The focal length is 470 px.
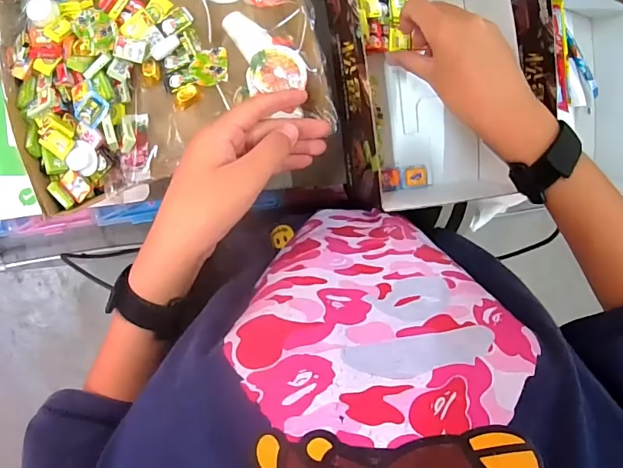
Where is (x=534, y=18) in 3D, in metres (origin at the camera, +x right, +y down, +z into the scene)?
(0.228, -0.212, 0.397)

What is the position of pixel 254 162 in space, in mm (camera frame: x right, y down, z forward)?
(-35, -45, 291)

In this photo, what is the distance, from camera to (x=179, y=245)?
0.277 metres

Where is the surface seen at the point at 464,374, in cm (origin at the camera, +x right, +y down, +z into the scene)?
(7.0, 6.2, 19.9)

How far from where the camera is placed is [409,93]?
1.387 ft

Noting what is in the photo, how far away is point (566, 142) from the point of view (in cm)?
30.0

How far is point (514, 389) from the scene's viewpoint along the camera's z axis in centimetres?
18.8

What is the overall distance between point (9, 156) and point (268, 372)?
0.304 metres

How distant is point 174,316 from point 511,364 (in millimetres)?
209

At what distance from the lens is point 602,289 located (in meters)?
0.322

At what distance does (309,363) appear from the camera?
21.0 cm

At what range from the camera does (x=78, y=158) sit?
33.1 centimetres

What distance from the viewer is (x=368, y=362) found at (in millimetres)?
212

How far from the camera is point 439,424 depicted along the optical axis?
179 millimetres

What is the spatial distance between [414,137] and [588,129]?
0.839 feet
